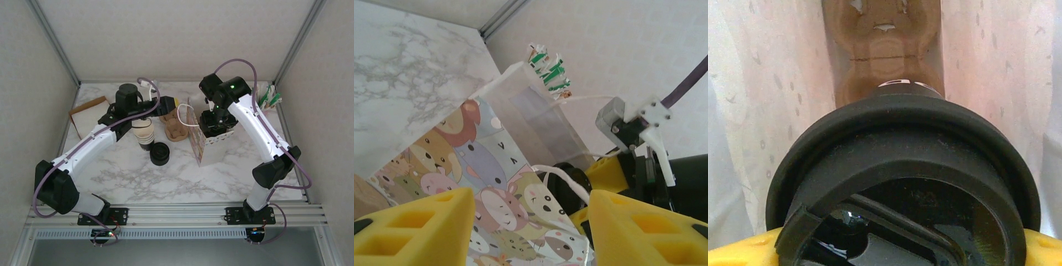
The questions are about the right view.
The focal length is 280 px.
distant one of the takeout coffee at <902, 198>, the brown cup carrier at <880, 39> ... the brown cup carrier
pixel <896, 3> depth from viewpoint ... 28.7 centimeters
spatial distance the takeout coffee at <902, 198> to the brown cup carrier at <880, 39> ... 24.5 centimeters
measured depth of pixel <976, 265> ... 7.8 centimeters
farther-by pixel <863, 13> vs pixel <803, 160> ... 19.6 centimeters
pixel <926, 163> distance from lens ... 6.6 centimeters
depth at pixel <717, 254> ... 7.5 centimeters
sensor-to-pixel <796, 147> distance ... 8.3 centimeters
